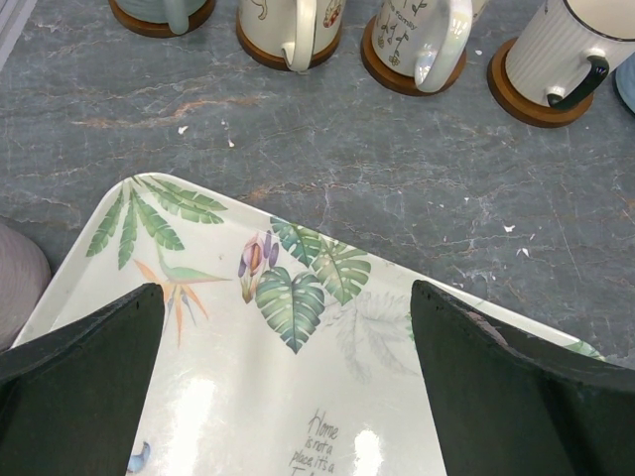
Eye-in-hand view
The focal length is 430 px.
what depth is the spot at pixel (127, 22) at
In centimetres, please. 41.5
Estimate the camera's range to the spot at pixel (164, 347). In centimetres, please. 32.0
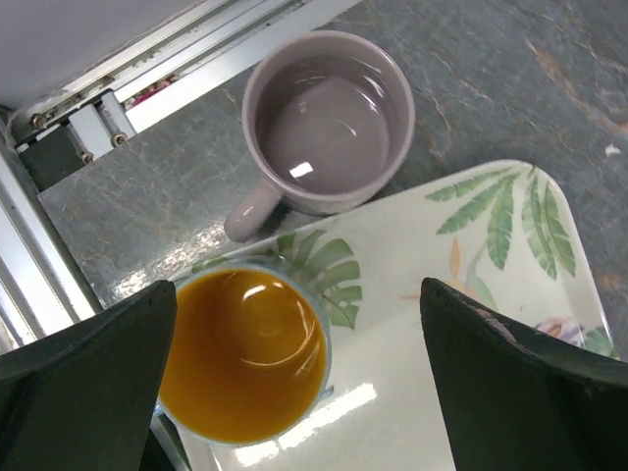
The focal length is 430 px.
what depth is the spot at pixel (345, 336) at
In centimetres, please. 30.6
Estimate the camera's range to the spot at pixel (447, 408). In centimetres, please. 12.3
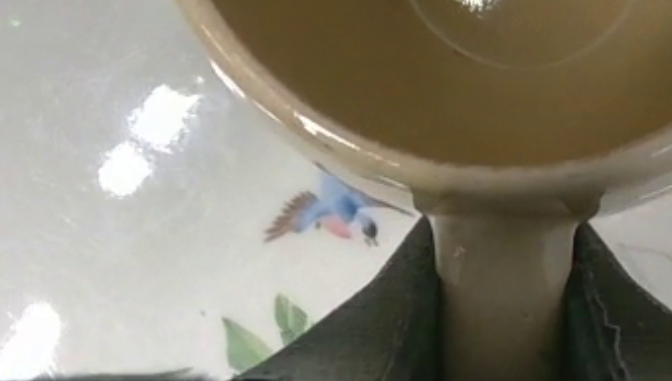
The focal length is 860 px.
what depth is the spot at pixel (457, 304) at
In centimetres, please. 10.6
Estimate the camera's range to the spot at pixel (556, 206). In centimetres, please. 10.0
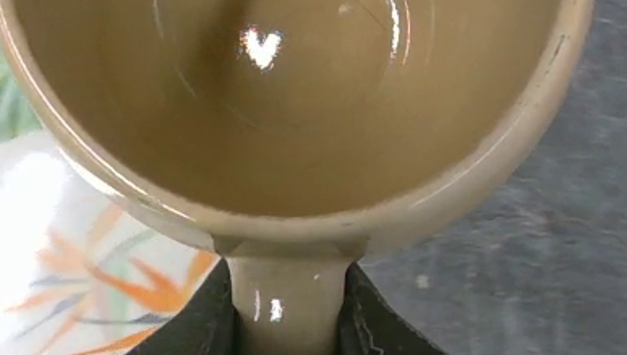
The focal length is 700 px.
what depth is the spot at pixel (279, 346) at
In centimetres, please. 11.3
Estimate the camera's range to the spot at pixel (511, 352). In centimetres, please. 28.5
